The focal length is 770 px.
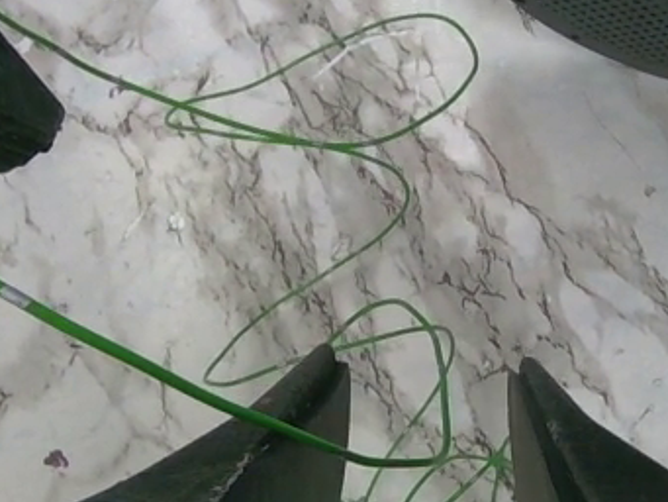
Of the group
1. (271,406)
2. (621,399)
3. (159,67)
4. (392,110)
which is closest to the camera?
(271,406)

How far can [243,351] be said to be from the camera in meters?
0.314

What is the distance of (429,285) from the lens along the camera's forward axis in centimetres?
30.3

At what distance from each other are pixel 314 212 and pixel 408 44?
79 millimetres

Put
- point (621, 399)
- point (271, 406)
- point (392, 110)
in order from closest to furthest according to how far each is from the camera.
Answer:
point (271, 406), point (621, 399), point (392, 110)

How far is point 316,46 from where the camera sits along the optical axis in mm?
323

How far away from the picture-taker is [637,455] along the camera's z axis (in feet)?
0.293

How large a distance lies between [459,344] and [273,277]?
79 millimetres

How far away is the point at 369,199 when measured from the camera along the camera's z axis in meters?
0.311

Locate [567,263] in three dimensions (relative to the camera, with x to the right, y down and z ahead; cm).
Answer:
(9.2, 0.5, 29.3)

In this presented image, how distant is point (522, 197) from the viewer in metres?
0.299

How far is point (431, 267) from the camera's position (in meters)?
0.303

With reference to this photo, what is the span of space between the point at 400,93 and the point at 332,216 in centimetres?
5.7

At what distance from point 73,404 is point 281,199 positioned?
117mm

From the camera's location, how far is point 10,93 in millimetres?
120

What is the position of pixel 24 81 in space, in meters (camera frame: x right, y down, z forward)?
(-0.046, -0.026, 0.125)

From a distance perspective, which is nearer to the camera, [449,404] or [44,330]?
[449,404]

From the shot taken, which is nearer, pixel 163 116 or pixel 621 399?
pixel 621 399

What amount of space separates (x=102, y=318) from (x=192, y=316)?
37 millimetres

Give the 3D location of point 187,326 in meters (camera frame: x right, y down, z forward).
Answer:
(-0.058, 0.030, 0.320)

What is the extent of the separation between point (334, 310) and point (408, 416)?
0.167 feet

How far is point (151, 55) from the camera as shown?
33.6 cm
